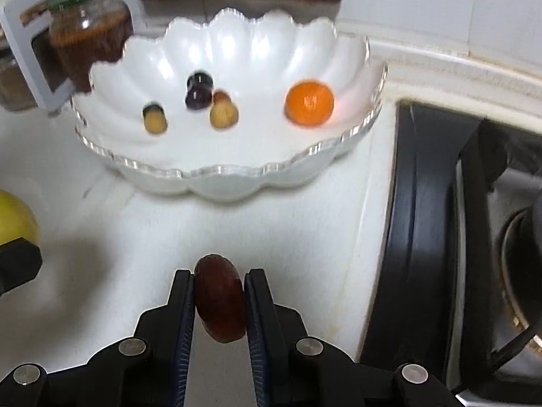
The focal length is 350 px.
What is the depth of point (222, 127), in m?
0.33
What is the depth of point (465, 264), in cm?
17.4
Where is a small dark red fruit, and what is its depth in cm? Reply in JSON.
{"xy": [220, 298], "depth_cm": 11.3}
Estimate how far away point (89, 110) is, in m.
0.30
